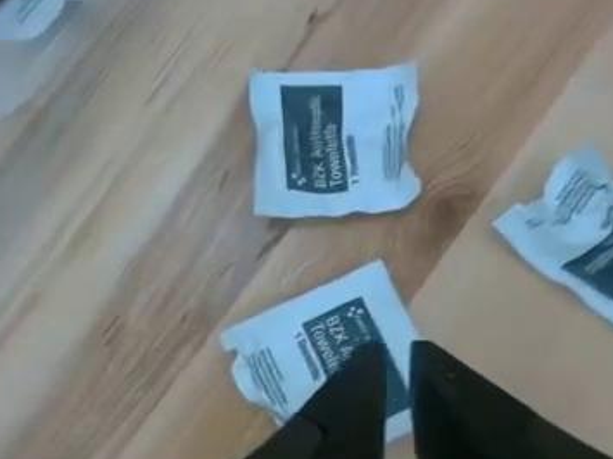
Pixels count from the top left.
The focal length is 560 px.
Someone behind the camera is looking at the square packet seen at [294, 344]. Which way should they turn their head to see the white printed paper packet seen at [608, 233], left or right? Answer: right
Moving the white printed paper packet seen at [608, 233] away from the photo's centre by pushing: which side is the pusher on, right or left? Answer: left
